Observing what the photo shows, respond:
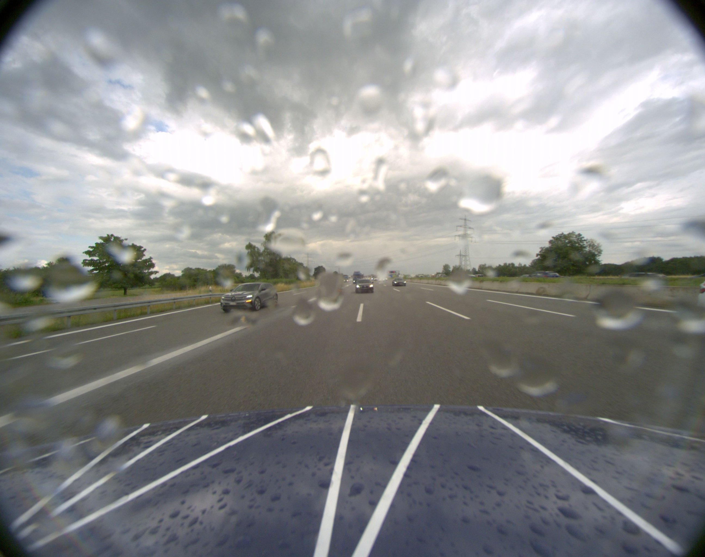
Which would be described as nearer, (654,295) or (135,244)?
(654,295)

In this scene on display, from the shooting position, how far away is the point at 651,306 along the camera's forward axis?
5.79 meters

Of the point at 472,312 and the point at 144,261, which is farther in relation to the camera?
the point at 144,261

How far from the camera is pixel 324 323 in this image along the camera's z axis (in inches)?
367

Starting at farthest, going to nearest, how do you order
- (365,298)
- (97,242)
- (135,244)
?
(135,244) → (97,242) → (365,298)

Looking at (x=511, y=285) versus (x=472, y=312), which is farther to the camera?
(x=511, y=285)

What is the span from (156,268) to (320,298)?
36.1m

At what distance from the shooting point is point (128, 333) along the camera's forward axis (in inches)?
351

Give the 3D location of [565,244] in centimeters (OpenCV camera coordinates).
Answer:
(5955, -1033, 6973)

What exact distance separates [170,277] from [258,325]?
57391 mm

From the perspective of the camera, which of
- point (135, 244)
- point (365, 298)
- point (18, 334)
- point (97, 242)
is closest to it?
point (18, 334)

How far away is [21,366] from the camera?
5418mm

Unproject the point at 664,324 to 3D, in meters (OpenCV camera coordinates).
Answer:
(7.02, 0.96, 5.59)

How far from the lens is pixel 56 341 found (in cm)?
791

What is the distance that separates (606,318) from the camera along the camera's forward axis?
272 inches

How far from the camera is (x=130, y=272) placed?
3760 cm

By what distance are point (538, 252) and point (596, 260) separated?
1455cm

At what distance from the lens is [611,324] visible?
22.2ft

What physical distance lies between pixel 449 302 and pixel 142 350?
45.0ft

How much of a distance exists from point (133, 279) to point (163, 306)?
95.1 feet

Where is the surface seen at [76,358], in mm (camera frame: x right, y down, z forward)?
(-6618, 1846, 5897)

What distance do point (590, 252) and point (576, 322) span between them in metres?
81.2

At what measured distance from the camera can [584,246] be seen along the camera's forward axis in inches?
2666
